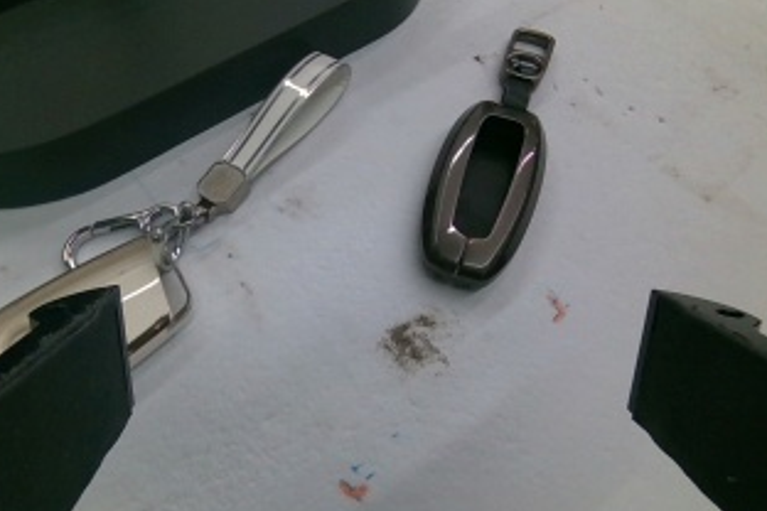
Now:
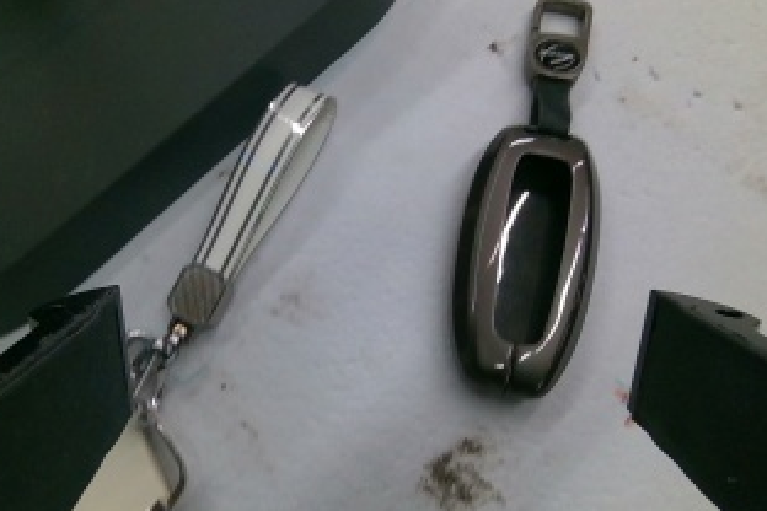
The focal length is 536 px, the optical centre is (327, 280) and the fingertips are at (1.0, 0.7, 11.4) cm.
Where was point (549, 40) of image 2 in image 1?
[520, 54]
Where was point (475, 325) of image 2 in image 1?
[437, 230]
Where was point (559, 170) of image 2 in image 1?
[515, 130]
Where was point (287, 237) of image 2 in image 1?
[298, 161]
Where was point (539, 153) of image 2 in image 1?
[501, 116]
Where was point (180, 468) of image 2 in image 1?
[187, 296]
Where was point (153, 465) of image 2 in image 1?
[163, 292]
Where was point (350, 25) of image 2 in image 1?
[369, 27]
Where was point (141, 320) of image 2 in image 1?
[171, 199]
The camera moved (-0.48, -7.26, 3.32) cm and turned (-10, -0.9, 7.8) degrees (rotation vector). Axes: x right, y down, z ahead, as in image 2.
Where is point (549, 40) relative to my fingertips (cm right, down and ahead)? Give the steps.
Match in image 1: (520, 54)
Lens distortion: small
With the camera's turn undone = (520, 54) rotated by (10, 0.9, -7.8) degrees = (507, -96)
Parallax in y = -96 - 40 = -136 px
Pixels from centre = -96 - 280 = -376 px
Depth = (focal length · move down - pixels from centre · move ahead) / parallax = (536 · (-7.26) - (-376) · 3.32) / (-136) = (-3891.36 - (-1248.32)) / (-136) = -2643.04 / (-136) = 19.4 cm
Right of the camera = (x - centre x) · depth / focal length = (549 - 327) · 19.4 / 536 = 8.0 cm
Down from the camera = (y - centre y) · depth / focal length = (40 - 280) · 19.4 / 536 = -8.7 cm
From the fingertips = (right, down, depth) - fingertips = (8.0, -8.7, 19.4) - (1.0, 0.7, 11.4) = (7.0, -9.4, 8.0) cm
If I closed now, would that point be between the fingertips? no
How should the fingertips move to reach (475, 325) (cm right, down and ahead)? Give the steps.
Match in image 1: (437, 230)
Lens distortion: small
With the camera's turn undone = (437, 230) rotated by (10, 0.9, -7.8) degrees = (435, 117)
Parallax in y = 117 - 325 = -208 px
Pixels from centre = 117 - 280 = -163 px
Depth = (focal length · move down - pixels from centre · move ahead) / parallax = (536 · (-7.26) - (-163) · 3.32) / (-208) = (-3891.36 - (-541.16)) / (-208) = -3350.2 / (-208) = 16.1 cm
Right of the camera = (x - centre x) · depth / focal length = (475 - 327) · 16.1 / 536 = 4.4 cm
Down from the camera = (y - centre y) · depth / focal length = (325 - 280) · 16.1 / 536 = 1.4 cm
From the fingertips = (right, down, depth) - fingertips = (4.4, 1.4, 16.1) - (1.0, 0.7, 11.4) = (3.4, 0.7, 4.7) cm
If I closed now, would that point be between the fingertips? no
